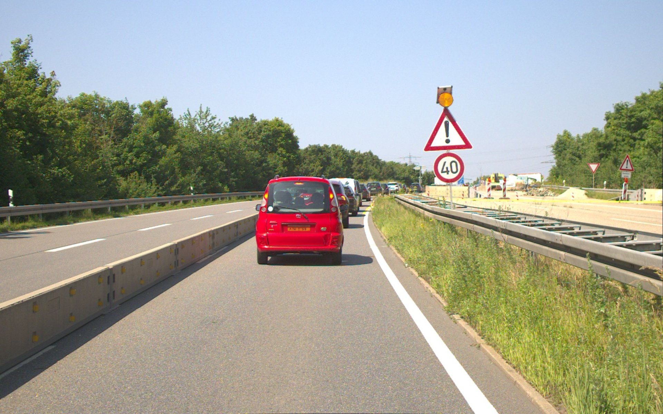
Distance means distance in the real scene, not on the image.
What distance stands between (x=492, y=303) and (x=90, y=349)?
4164 millimetres

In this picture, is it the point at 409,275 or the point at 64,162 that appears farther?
the point at 64,162

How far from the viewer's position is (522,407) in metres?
8.17

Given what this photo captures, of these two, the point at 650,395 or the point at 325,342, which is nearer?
the point at 650,395

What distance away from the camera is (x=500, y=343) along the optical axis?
10659 mm

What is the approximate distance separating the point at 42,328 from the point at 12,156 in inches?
1432

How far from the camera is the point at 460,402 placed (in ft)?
27.3

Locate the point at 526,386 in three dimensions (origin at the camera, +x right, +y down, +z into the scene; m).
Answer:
(1.46, 1.35, 8.77)

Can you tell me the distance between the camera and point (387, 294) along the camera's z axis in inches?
653

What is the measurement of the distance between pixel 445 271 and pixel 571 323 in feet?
25.8

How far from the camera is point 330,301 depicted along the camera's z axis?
51.4 ft

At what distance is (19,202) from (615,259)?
36798 mm

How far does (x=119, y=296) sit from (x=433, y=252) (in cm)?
813

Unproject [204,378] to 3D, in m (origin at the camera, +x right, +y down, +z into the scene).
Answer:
(-0.99, 1.38, 9.37)

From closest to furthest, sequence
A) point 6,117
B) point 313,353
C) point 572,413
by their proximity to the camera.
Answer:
point 572,413
point 313,353
point 6,117

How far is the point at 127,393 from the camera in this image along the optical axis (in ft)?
28.1

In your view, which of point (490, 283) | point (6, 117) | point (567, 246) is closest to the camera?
point (567, 246)

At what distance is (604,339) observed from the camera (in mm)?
9351

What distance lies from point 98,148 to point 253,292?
52209mm

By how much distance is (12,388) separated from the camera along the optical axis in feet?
28.9

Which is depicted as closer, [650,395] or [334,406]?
[650,395]

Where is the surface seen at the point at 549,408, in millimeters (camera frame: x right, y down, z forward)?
(1479, 1373, 7929)

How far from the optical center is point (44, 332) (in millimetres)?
10322
